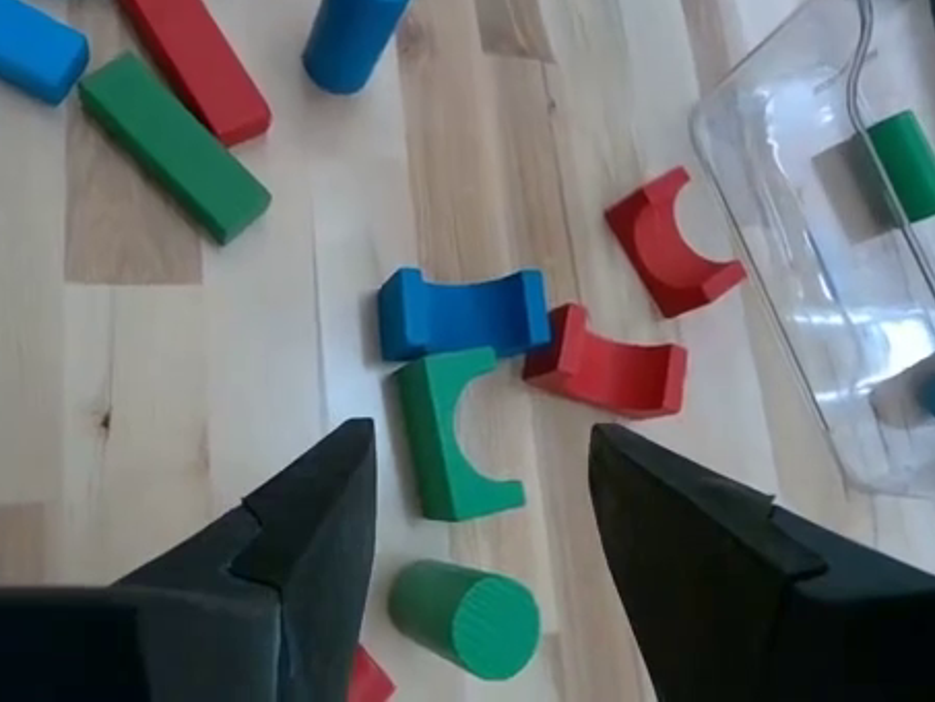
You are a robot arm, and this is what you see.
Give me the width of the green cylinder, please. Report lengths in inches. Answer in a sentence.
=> I'd put it at 1.1 in.
